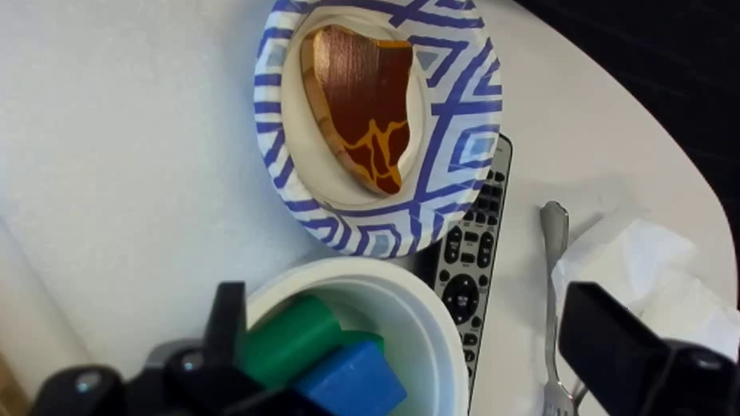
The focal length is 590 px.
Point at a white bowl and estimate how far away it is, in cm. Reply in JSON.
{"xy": [432, 332], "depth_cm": 29.3}
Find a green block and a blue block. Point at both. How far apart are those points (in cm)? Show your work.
Green block: at (291, 340), depth ≈ 27.1 cm
Blue block: at (355, 386), depth ≈ 25.7 cm
Difference in the image plane ≈ 3.3 cm
Depth difference = 27.1 - 25.7 = 1.4 cm
Total distance = √(difference in the image plane² + depth difference²) = √(3.3² + 1.4²) = 3.6 cm
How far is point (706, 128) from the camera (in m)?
2.04
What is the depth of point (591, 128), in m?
0.43
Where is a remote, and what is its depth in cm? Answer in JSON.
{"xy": [469, 295], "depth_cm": 35.3}
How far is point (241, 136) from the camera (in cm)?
27.8
